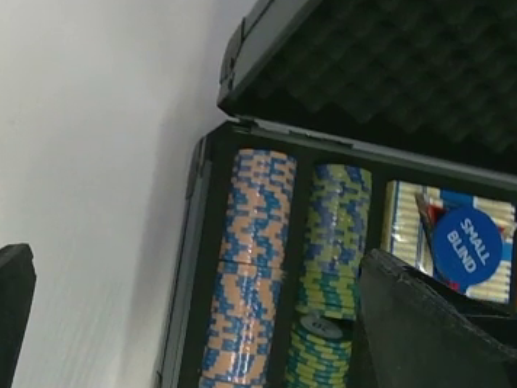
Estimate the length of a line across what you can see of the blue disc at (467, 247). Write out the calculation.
Real span ≈ 4.7 cm
Opposite edges: (440, 220), (493, 273)
Span in pixels = √((493 - 440)² + (273 - 220)²) = 75 px
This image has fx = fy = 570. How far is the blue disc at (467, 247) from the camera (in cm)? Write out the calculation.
Depth = focal length × real span / span in pixels = 570 × 4.7 / 75 = 35.7 cm
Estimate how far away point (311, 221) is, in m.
0.348
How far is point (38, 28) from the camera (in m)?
0.378
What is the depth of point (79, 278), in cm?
37.0
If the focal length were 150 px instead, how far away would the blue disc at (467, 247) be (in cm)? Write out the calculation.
Depth = focal length × real span / span in pixels = 150 × 4.7 / 75 = 9.4 cm
